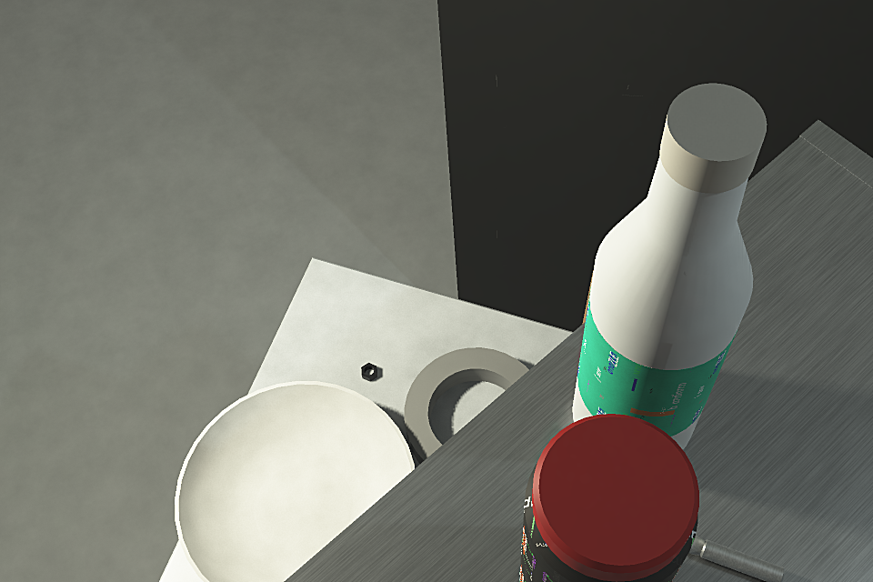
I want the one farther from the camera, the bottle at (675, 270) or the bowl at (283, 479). bowl
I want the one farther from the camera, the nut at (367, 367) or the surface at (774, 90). surface at (774, 90)
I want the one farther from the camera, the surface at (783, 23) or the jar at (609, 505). surface at (783, 23)
